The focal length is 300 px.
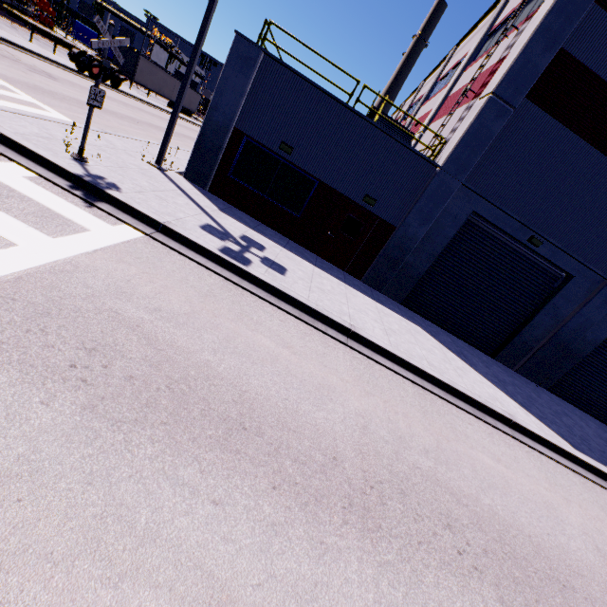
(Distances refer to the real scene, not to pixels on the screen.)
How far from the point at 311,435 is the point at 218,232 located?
6.05 metres

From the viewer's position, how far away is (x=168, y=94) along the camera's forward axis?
39094 mm

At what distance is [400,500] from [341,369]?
249 cm

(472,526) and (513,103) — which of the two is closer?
(472,526)

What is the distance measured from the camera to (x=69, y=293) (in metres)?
3.98

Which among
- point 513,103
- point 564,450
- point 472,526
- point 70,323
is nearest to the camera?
point 70,323

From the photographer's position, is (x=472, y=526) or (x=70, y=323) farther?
(x=472, y=526)

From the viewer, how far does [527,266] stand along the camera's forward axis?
12164mm

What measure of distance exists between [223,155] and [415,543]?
12090mm

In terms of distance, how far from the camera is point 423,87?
93.3 ft

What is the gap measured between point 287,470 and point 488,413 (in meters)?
6.81

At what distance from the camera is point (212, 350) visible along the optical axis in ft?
14.8

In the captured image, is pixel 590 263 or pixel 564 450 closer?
pixel 564 450

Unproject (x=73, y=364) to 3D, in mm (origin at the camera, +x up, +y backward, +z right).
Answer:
(-641, -3182, -2411)

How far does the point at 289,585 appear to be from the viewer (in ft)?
8.34

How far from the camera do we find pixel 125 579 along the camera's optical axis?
2.08 metres

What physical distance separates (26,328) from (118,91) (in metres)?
31.8

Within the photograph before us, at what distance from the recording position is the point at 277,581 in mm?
2520

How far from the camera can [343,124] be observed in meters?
10.6

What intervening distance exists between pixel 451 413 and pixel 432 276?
6934mm

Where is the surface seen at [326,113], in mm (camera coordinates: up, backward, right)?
(6564, -10477, 802)

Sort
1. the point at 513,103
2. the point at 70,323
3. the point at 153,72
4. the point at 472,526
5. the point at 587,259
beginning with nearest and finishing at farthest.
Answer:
1. the point at 70,323
2. the point at 472,526
3. the point at 513,103
4. the point at 587,259
5. the point at 153,72

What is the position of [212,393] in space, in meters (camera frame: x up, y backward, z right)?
(-1.13, -3.84, -1.15)
